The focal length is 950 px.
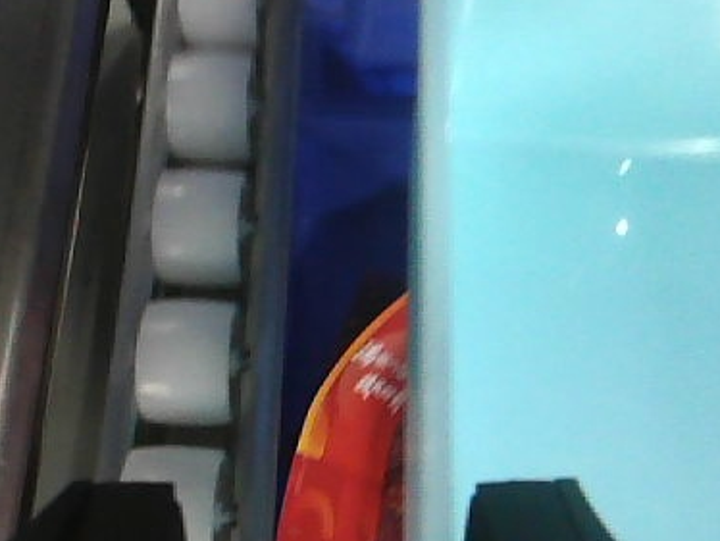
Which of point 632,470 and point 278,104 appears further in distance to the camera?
point 278,104

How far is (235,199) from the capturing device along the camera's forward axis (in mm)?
255

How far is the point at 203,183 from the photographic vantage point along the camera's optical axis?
0.835 feet

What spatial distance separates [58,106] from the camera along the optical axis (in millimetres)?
265

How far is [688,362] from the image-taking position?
0.774ft

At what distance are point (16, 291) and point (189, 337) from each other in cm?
5.2

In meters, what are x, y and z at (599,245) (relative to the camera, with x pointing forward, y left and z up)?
(0.250, -0.062, 0.006)

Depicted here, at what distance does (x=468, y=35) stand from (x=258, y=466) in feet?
0.425

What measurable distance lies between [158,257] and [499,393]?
0.308ft

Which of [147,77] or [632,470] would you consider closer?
[632,470]

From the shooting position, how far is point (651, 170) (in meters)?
0.261

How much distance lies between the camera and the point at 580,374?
23.6 cm

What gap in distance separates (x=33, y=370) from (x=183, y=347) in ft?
0.145

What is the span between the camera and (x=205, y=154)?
0.872 ft

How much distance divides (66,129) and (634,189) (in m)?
0.157

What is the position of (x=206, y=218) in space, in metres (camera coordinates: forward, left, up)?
(0.250, 0.041, 0.014)

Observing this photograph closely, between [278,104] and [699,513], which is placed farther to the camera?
[278,104]

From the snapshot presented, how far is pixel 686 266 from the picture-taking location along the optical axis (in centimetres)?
24.7

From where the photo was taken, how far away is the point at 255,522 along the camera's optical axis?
25.6 cm

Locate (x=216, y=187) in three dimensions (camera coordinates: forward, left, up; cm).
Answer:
(25.5, 3.9, 2.2)

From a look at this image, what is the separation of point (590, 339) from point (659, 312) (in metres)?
0.019
